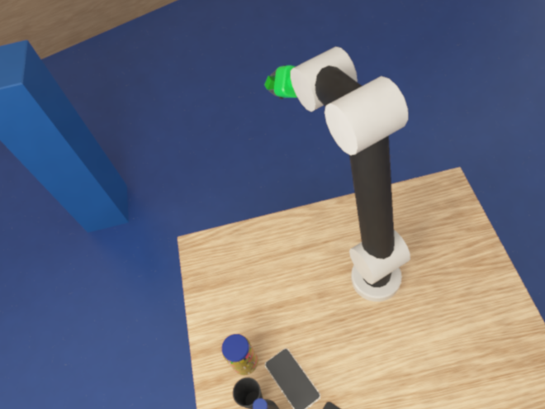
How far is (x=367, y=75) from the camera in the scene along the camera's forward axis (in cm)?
273.5

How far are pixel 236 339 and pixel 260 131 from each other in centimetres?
162.8

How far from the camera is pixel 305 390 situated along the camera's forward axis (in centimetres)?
119.6

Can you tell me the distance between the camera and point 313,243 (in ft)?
4.699

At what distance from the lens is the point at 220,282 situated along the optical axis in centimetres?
140.2

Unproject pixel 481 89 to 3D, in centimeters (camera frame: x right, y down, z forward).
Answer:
(115.6, -63.3, 256.8)

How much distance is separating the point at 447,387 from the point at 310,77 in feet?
2.743

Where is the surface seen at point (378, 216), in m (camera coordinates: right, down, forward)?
(0.237, 0.026, 1.040)

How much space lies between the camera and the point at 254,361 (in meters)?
1.211

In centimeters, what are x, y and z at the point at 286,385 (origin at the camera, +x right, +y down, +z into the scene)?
(3.8, 47.1, 120.9)

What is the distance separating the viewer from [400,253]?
1169mm

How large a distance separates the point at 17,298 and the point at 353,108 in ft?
6.678

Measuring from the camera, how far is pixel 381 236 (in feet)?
3.586

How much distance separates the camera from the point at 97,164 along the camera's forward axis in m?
2.147

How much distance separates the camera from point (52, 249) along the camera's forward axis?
7.727 ft

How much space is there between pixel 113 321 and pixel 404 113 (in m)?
1.715

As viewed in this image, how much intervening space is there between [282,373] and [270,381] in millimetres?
38
